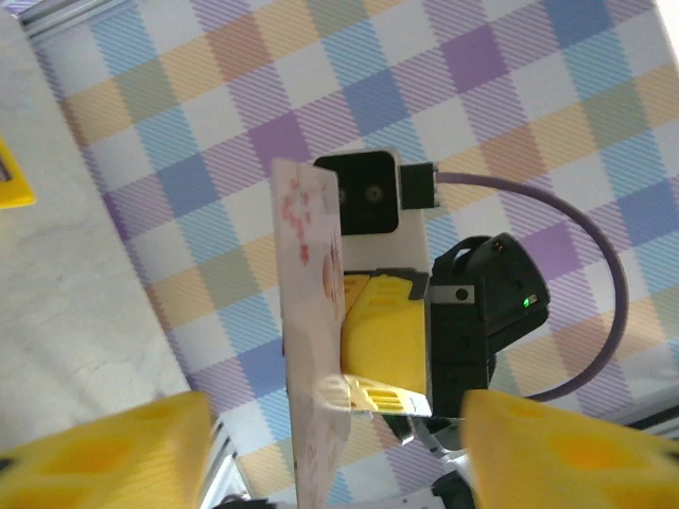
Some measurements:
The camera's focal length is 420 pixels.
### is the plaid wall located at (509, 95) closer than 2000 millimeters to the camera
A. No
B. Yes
B

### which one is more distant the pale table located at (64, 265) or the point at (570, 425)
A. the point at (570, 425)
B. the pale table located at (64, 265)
B

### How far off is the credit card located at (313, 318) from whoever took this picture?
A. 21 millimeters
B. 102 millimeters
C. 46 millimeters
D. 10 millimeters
B

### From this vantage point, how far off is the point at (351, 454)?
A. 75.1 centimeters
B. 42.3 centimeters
A

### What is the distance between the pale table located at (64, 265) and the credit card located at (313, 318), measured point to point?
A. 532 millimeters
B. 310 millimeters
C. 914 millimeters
A

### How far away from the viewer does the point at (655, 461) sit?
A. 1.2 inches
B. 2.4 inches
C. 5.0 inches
B

